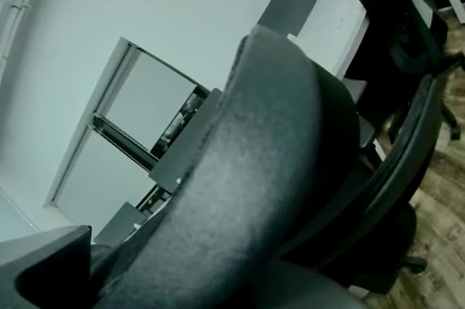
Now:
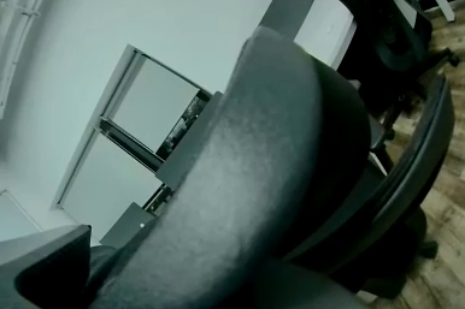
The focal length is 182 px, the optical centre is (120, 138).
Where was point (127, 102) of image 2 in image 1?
[120, 98]
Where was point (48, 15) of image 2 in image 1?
[40, 7]
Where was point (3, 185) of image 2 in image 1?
out of view
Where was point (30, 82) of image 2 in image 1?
[22, 77]
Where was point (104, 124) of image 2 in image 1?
[97, 121]
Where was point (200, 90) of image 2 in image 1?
[197, 86]
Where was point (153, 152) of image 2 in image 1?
[147, 150]
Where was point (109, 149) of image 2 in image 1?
[102, 146]
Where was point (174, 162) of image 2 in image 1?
[169, 161]
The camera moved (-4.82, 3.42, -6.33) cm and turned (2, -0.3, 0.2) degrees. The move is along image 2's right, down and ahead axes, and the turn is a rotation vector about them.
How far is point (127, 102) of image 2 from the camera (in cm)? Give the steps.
Match in image 1: (120, 98)
Lens distortion: small
Corrected for the turn = (120, 98) rotated by (-2, 0.3, -0.2) degrees = (121, 105)
Disparity in x = 121 - 127 = -6 px, too small to triangulate
Estimated depth ~ 161.4 cm
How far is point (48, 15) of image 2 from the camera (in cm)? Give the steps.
Match in image 1: (40, 7)
Lens distortion: too large to triangulate
Estimated depth ~ 155.4 cm
